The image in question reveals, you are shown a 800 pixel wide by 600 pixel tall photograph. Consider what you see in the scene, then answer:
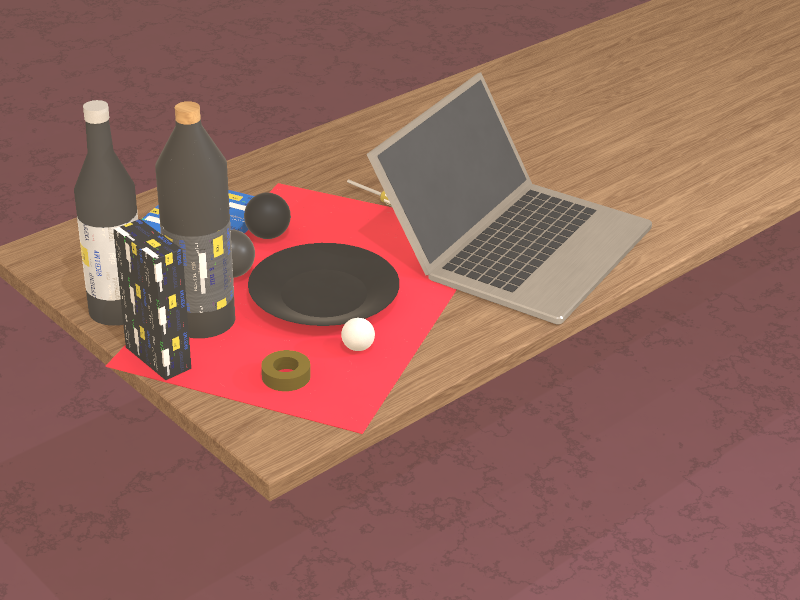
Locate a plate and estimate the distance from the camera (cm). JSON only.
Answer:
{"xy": [323, 284], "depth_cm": 200.7}

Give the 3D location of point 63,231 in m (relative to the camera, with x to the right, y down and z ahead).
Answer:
(-0.487, -0.099, 2.120)

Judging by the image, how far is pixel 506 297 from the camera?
1.974 m

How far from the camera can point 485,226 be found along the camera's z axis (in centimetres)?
212.7

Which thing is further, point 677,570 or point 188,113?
point 677,570

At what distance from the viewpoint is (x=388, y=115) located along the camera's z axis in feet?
8.025

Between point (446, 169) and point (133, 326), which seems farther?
point (446, 169)

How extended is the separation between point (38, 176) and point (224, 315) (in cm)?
191.6

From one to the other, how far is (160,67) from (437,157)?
230.0 cm

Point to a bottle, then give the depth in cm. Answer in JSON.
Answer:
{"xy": [198, 220], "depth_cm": 180.5}

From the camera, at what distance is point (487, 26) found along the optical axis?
14.731 feet

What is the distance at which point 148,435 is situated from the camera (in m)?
2.829

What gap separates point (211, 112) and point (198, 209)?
222.9cm

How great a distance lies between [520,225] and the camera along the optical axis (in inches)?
83.91

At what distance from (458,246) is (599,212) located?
0.236 m

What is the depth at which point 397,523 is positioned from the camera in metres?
2.636

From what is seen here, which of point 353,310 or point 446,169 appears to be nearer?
point 353,310

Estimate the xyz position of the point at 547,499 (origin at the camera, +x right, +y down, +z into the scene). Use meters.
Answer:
(0.271, 0.367, 2.697)

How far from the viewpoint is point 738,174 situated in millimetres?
2298
